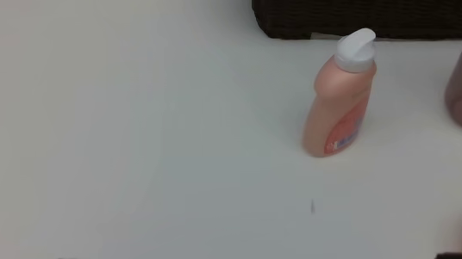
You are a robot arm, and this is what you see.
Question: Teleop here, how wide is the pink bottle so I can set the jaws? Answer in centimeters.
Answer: 4.8cm

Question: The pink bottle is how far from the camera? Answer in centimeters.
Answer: 40.9cm

